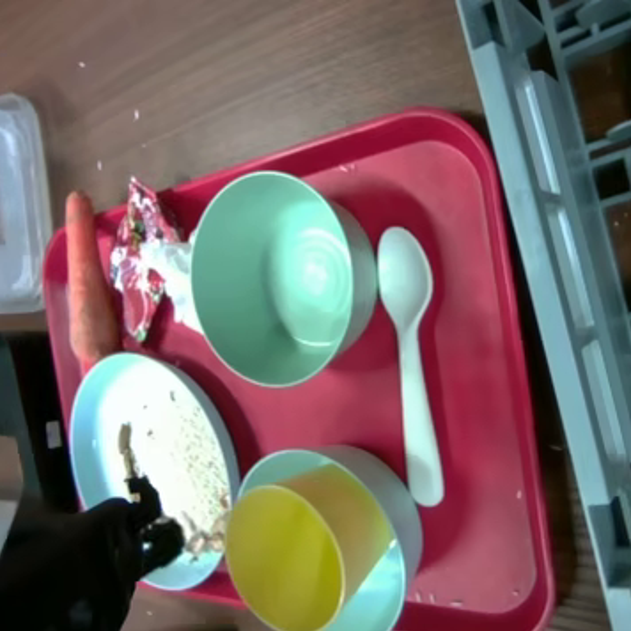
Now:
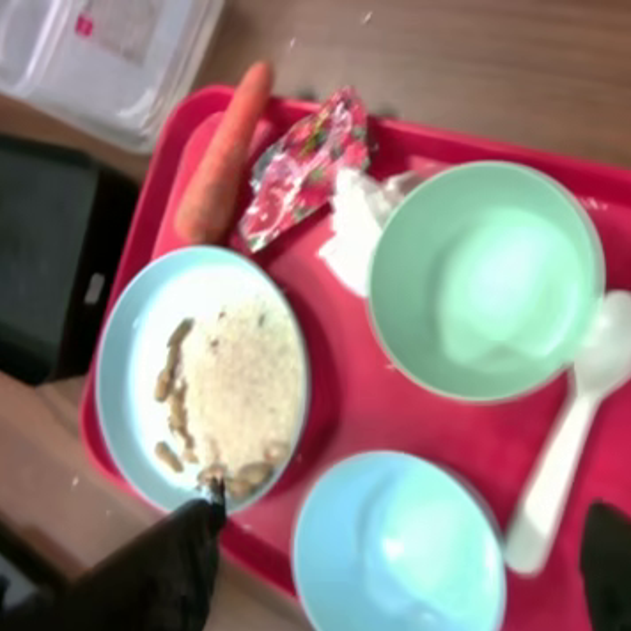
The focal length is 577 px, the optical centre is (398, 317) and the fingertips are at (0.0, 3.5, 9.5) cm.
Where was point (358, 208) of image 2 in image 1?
[173, 269]
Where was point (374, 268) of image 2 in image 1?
[198, 311]
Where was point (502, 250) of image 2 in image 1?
[300, 244]
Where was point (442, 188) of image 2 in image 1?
[211, 223]
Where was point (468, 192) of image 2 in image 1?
[235, 214]
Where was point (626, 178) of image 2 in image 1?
[344, 136]
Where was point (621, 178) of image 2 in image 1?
[341, 138]
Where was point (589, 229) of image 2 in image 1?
[323, 197]
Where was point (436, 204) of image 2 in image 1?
[217, 237]
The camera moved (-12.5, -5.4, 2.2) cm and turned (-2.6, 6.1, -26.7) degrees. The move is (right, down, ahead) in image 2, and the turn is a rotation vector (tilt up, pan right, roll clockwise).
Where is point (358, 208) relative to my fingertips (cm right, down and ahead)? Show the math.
Same point in image 1: (173, 269)
Lens distortion: small
Without the rotation = (173, 269) rotated by (2.6, -6.1, 26.7) degrees = (154, 125)
Shift in x = 154 - 358 = -204 px
Pixels from centre = 154 - 398 = -244 px
Depth = (focal length × move right - pixels from centre × move ahead) / shift = (577 × (-12.5) - (-244) × 2.2) / (-204) = (-7212.5 - (-536.8)) / (-204) = -6675.7 / (-204) = 32.7 cm
Right of the camera = (x - centre x) × depth / focal length = (358 - 398) × 32.7 / 577 = -2.3 cm
Down from the camera = (y - centre y) × depth / focal length = (208 - 317) × 32.7 / 577 = -6.2 cm
Offset = (right, down, depth) - fingertips = (-2.3, -6.2, 32.7) - (0.0, 3.5, 9.5) = (-2.3, -9.7, 23.2) cm
Is that point where the fingertips would close? no
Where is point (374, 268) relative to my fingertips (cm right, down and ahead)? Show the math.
Same point in image 1: (198, 311)
Lens distortion: small
Without the rotation = (198, 311) rotated by (2.6, -6.1, 26.7) degrees = (159, 177)
Shift in x = 159 - 374 = -215 px
Pixels from centre = 159 - 398 = -239 px
Depth = (focal length × move right - pixels from centre × move ahead) / shift = (577 × (-12.5) - (-239) × 2.2) / (-215) = (-7212.5 - (-525.8)) / (-215) = -6686.7 / (-215) = 31.1 cm
Right of the camera = (x - centre x) × depth / focal length = (374 - 398) × 31.1 / 577 = -1.3 cm
Down from the camera = (y - centre y) × depth / focal length = (268 - 317) × 31.1 / 577 = -2.6 cm
Offset = (right, down, depth) - fingertips = (-1.3, -2.6, 31.1) - (0.0, 3.5, 9.5) = (-1.3, -6.1, 21.6) cm
Is that point where the fingertips would close? no
